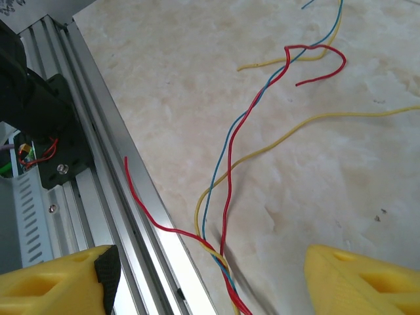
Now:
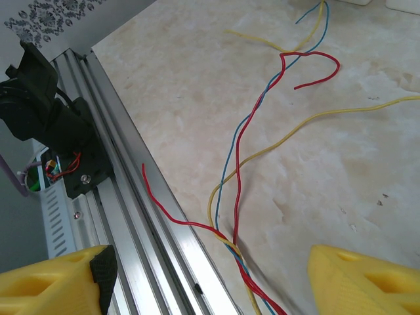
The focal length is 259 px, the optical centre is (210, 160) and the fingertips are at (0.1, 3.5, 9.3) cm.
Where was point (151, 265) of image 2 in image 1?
[132, 267]
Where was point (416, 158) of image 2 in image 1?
[418, 172]
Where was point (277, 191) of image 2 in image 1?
[270, 197]
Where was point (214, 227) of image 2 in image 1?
[201, 236]
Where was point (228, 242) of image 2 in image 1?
[214, 253]
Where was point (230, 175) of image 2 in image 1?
[221, 178]
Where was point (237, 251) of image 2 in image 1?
[224, 262]
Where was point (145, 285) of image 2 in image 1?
[124, 288]
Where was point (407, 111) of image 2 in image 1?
[414, 119]
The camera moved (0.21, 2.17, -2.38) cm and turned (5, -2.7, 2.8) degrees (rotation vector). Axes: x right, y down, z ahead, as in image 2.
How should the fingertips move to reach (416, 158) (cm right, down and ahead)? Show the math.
In image 1: (418, 172)
Lens distortion: small
Without the rotation = (418, 172) rotated by (-5, 2.7, -2.8) degrees = (441, 185)
Disparity in y = 185 − 158 = 27 px
Pixels from centre = 185 − 160 = 25 px
Depth = (focal length × move down − pixels from centre × move ahead) ÷ disparity = (259 × 2.17 − 25 × (-2.38)) ÷ 27 = (562.03 − (-59.5)) ÷ 27 = 621.53 ÷ 27 = 23.0 cm
Right of the camera ≈ 18.6 cm
Down from the camera ≈ -0.2 cm
From the fingertips = (right, down, depth) − fingertips = (18.6, -0.2, 23.0) − (0.1, 3.5, 9.3) = (18.5, -3.7, 13.7) cm
Would the fingertips close on that exact spot? no
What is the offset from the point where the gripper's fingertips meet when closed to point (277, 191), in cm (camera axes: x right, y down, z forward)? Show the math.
In image 1: (270, 197)
Lens distortion: small
Without the rotation = (270, 197) rotated by (-5, 2.7, -2.8) degrees = (286, 218)
Disparity in y = 218 − 191 = 27 px
Pixels from centre = 218 − 160 = 58 px
Depth = (focal length × move down − pixels from centre × move ahead) ÷ disparity = (259 × 2.17 − 58 × (-2.38)) ÷ 27 = (562.03 − (-138.04)) ÷ 27 = 700.07 ÷ 27 = 25.9 cm
Right of the camera = (x − centre x) × depth ÷ focal length = (277 − 210) × 25.9 ÷ 259 = 6.7 cm
Down from the camera = (y − centre y) × depth ÷ focal length = (191 − 160) × 25.9 ÷ 259 = 3.1 cm
From the fingertips = (right, down, depth) − fingertips = (6.7, 3.1, 25.9) − (0.1, 3.5, 9.3) = (6.6, -0.4, 16.6) cm
Would the fingertips close on that exact spot? no
